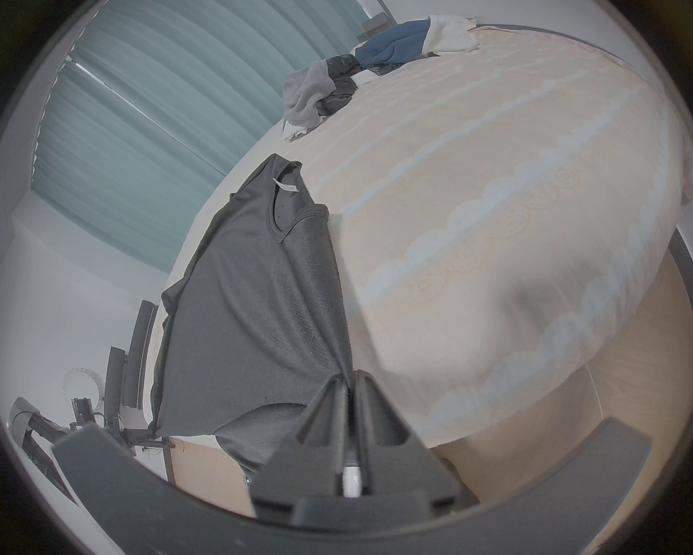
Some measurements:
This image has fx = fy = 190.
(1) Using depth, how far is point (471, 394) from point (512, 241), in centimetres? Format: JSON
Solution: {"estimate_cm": 7.6}
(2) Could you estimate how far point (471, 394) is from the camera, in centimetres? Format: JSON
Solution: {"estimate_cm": 6.5}
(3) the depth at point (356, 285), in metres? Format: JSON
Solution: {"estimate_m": 0.117}
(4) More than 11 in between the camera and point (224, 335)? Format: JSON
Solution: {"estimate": false}
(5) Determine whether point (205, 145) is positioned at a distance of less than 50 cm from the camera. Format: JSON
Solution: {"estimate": false}
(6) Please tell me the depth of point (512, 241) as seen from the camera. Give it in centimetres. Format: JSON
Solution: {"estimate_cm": 7.4}
